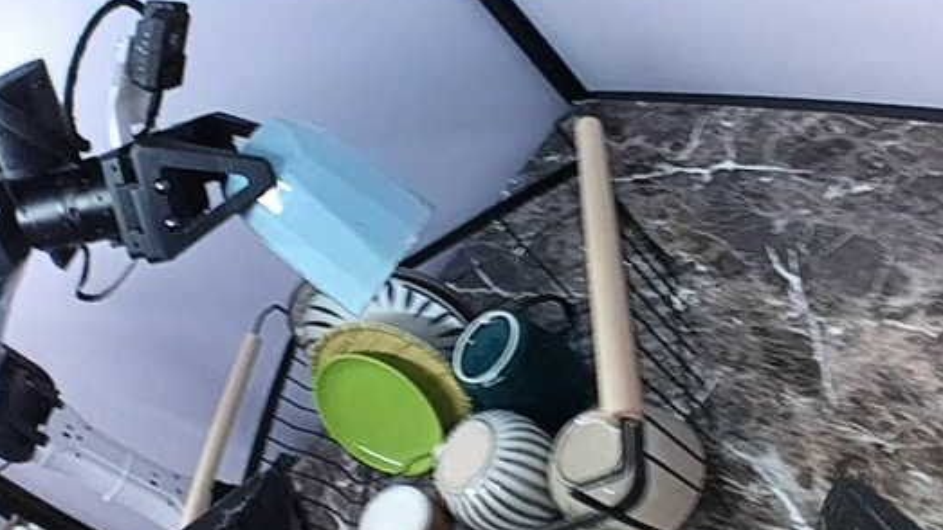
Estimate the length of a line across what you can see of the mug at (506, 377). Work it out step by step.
Actual size ≈ 10.2 cm
Endpoints: (465, 391), (577, 355)
Size in the image = √((577 − 465)² + (391 − 355)²) = 118 px
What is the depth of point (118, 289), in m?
0.649
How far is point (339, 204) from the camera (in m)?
0.327
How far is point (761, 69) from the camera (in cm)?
65.5
